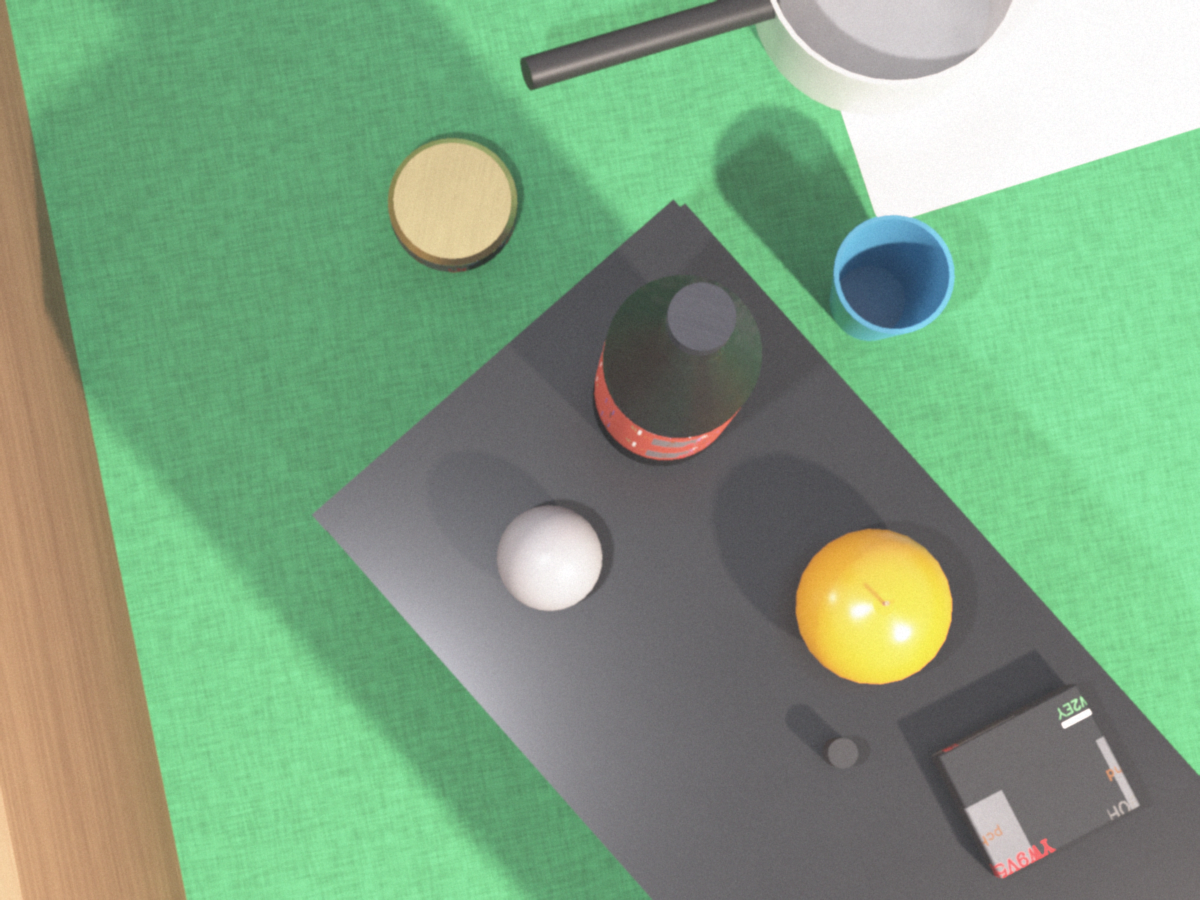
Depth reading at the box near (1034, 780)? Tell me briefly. The camera is 1.35 meters from the box near (1034, 780).
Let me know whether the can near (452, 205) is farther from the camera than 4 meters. no
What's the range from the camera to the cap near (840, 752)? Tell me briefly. I'd estimate 1.35 meters.
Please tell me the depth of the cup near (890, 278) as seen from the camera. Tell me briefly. Roughly 1.68 meters.
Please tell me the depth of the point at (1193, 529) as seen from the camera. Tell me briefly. Estimated at 1.67 meters.
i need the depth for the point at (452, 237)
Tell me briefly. The camera is 1.64 meters from the point at (452, 237).
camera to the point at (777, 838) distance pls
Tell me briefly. Maybe 1.37 meters.
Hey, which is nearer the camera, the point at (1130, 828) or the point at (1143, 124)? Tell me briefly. The point at (1130, 828) is closest.
